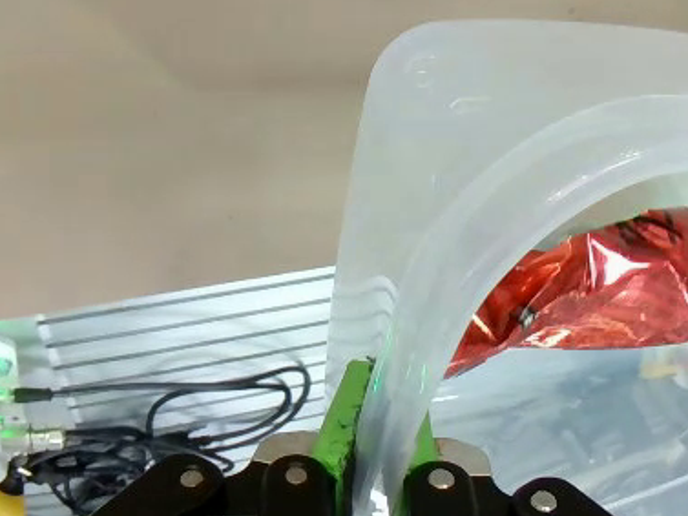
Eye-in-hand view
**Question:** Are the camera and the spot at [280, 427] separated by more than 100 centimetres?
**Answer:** No.

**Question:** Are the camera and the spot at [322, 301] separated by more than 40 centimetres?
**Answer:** Yes.

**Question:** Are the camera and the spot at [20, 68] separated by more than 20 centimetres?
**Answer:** Yes.

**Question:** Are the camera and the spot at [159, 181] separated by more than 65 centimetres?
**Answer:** No.

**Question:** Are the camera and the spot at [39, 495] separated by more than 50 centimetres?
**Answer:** Yes.

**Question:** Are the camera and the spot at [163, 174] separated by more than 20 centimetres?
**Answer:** Yes.

